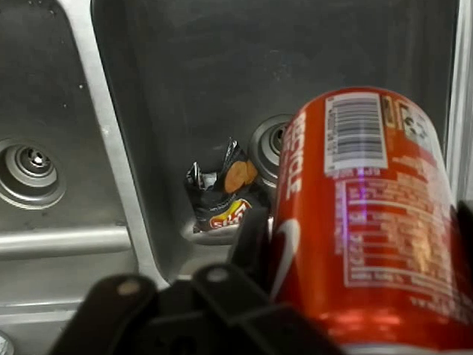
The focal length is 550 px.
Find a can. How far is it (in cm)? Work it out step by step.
Pixel: (362, 211)
Edge pixels: (274, 221), (455, 217)
Size in the image = sqrt((455 - 274)^2 + (221 - 217)^2) = 181 px
Real size ≈ 4.9 cm
Distance from the camera = focal length * real size / size in the image = 550 * 4.9 / 181 = 14.9 cm
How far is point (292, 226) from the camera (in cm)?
14.5
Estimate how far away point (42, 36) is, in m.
0.676
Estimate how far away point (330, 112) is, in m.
0.169
